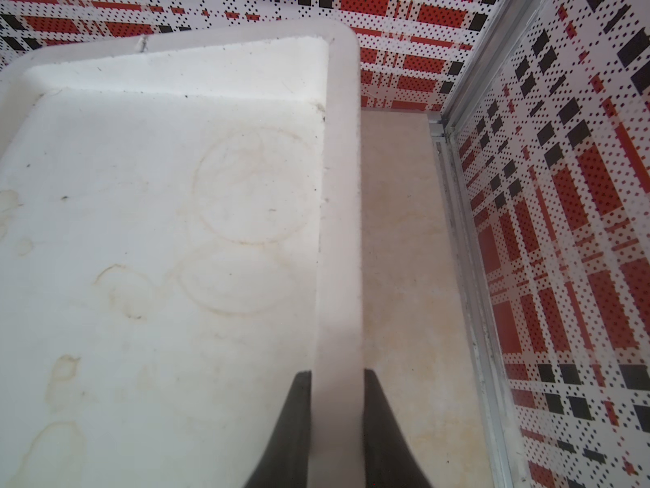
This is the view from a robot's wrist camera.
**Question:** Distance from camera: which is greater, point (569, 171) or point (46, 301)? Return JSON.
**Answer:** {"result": "point (569, 171)"}

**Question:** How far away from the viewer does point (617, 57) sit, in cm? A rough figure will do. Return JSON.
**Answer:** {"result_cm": 26}

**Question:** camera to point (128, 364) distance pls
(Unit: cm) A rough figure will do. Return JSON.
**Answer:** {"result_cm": 11}

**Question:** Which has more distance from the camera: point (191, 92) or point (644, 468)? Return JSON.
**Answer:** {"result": "point (644, 468)"}

